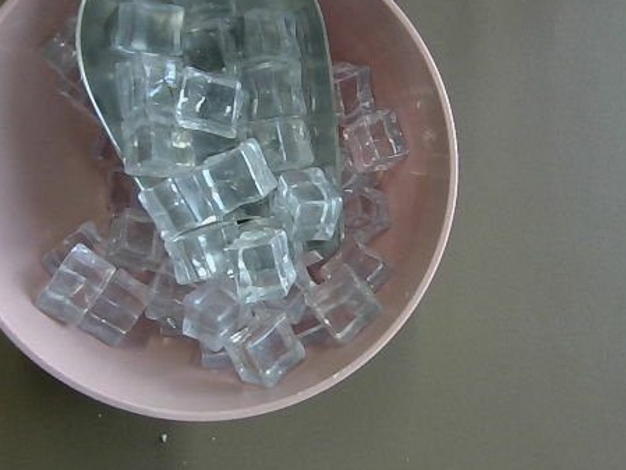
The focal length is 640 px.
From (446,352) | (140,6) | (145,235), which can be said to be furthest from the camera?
(446,352)

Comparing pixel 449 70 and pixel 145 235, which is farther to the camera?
pixel 449 70

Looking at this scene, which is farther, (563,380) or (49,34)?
(563,380)

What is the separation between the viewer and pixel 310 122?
26.6 centimetres

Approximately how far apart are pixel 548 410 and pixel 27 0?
0.325 meters

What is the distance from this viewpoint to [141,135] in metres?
0.262

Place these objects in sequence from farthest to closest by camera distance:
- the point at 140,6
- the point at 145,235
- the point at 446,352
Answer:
1. the point at 446,352
2. the point at 145,235
3. the point at 140,6

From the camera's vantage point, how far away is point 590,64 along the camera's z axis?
36.7 centimetres

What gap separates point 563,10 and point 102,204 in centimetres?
28.0

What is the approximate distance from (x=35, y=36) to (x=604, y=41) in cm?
30.4

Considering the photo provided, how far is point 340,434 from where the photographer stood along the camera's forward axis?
0.349 metres

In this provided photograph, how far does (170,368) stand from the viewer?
29.1 cm

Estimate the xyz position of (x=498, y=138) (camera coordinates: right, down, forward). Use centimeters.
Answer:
(10.5, -5.5, 36.1)

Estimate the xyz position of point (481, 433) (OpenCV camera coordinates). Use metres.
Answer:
(0.093, 0.109, 0.354)

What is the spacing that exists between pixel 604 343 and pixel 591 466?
0.223ft

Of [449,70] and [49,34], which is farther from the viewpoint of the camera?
[449,70]

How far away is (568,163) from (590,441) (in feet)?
0.512

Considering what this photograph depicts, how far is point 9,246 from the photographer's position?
0.272 meters

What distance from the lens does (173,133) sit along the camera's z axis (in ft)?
0.856

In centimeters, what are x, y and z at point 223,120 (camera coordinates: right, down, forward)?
(-3.6, -4.6, 25.9)

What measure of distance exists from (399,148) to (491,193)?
0.087 m

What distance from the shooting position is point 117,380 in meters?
0.264

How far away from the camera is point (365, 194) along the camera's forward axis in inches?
12.23
